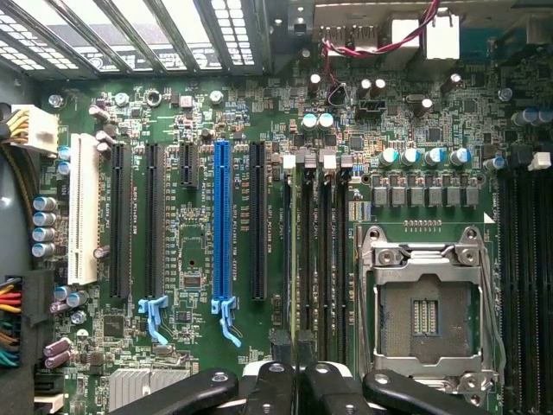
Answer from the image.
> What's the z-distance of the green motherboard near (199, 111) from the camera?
0.206 meters
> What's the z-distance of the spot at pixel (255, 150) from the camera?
0.195 meters
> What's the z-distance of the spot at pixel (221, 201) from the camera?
0.196 meters
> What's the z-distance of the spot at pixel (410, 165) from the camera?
0.199 meters
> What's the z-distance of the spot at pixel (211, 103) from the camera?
0.206 meters
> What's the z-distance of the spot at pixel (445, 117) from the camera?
0.200 meters
